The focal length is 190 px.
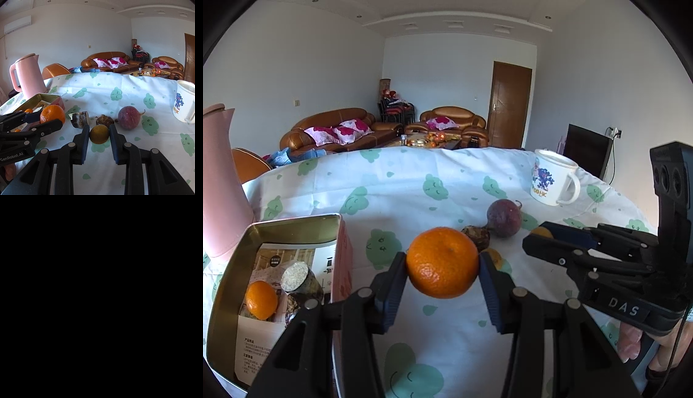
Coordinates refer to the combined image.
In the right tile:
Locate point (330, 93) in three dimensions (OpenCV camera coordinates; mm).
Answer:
(-1890, -1968, 2292)

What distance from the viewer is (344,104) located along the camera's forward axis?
272.1 cm

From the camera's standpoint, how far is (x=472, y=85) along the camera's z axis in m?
3.422

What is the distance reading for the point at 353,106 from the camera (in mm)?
2955

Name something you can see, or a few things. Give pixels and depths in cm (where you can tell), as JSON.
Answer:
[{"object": "orange tangerine", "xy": [442, 262], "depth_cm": 10.0}, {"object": "white mug", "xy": [552, 181], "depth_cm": 31.2}, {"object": "table", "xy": [418, 189], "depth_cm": 33.8}, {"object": "open tin box", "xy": [295, 222], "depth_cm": 17.3}, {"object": "dark wrinkled fruit", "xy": [476, 237]}, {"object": "purple passion fruit", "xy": [503, 218], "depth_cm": 22.6}]

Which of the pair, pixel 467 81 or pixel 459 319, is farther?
pixel 467 81

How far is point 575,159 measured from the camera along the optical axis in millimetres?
1441

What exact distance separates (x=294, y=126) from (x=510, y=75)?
4210 millimetres

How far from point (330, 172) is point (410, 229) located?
0.198 metres

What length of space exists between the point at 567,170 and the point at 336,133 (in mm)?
2615

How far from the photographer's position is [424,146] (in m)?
1.806

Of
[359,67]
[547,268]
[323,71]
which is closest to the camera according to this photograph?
[547,268]

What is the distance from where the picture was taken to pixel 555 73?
6.985ft

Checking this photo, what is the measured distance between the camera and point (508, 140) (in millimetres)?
3939

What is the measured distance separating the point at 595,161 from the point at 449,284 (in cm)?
166.5

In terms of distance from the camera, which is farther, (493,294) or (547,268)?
(547,268)

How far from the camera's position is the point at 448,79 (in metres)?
3.422

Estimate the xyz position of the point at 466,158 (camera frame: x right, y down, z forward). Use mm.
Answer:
(51, -108, 386)
